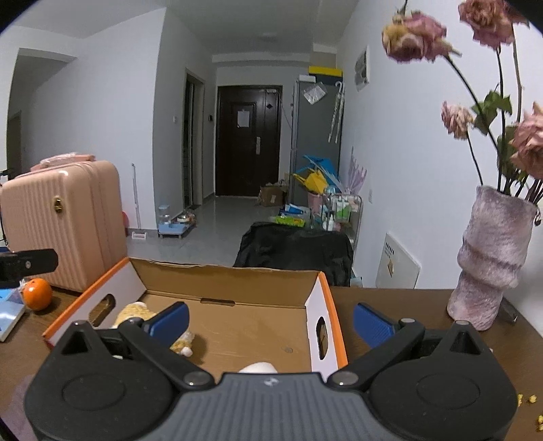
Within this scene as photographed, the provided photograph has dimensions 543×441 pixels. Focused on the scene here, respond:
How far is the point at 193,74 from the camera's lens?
2.872 meters

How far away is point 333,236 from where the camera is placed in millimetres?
1052

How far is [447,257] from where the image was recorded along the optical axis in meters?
0.731

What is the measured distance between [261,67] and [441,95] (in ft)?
13.315

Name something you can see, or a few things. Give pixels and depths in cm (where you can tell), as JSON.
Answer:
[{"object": "dark door", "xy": [249, 139], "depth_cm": 427.5}, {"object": "white soft ball", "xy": [257, 367]}, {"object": "orange", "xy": [36, 293]}, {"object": "cardboard box", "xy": [231, 282], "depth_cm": 38.9}, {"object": "dark wooden table", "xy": [390, 305], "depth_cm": 41.1}]

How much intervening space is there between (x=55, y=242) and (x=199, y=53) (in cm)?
391.6

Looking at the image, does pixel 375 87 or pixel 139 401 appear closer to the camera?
pixel 139 401

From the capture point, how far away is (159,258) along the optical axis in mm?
2221

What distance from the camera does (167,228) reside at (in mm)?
2632

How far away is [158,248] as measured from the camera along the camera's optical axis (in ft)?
7.948

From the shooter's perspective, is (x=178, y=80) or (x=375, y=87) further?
(x=178, y=80)

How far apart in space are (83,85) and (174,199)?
2.020 meters

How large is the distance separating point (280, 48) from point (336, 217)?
3.319 m

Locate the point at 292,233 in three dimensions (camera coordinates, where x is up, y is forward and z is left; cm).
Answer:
(5.1, 112.6, -9.0)

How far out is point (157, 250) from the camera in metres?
2.378

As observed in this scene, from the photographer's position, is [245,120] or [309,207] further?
[245,120]

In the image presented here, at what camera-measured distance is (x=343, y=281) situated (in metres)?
1.014

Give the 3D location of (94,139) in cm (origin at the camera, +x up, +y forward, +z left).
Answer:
(122.9, 220.5, 206.9)
